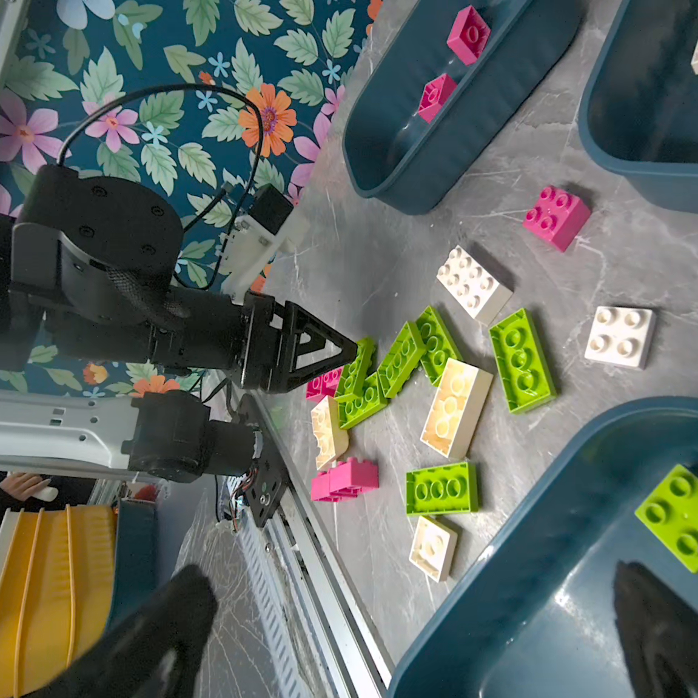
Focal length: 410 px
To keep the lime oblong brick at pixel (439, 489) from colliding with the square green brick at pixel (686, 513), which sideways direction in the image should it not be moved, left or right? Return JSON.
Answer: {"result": "right"}
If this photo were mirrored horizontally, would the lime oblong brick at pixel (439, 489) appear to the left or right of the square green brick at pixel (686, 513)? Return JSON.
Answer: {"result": "right"}
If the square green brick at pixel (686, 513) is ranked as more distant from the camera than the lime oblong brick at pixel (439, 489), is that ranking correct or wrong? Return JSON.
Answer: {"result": "wrong"}
